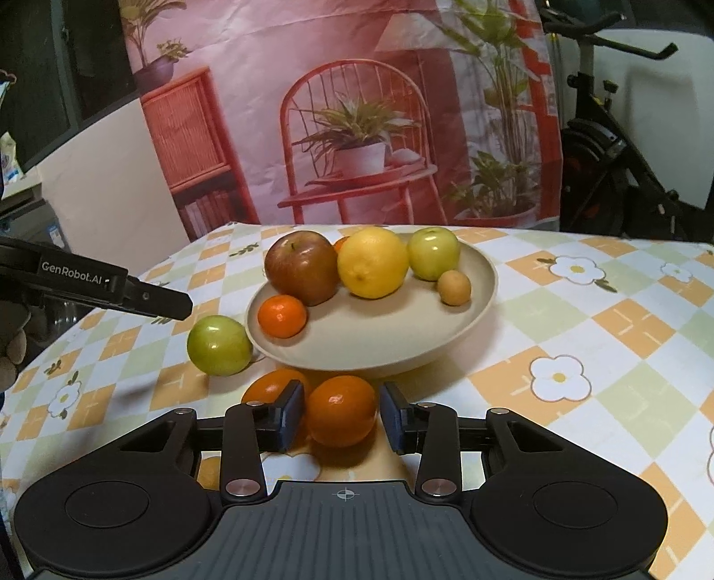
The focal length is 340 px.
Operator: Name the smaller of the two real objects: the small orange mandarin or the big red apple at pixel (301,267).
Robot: small orange mandarin
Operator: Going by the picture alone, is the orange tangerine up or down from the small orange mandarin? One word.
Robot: down
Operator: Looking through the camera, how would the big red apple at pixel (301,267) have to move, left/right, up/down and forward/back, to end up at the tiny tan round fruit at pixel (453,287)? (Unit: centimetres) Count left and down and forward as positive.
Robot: [-11.3, +1.7, -2.5]
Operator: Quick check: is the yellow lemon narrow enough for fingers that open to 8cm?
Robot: yep
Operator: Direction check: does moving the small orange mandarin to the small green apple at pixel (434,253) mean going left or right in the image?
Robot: right
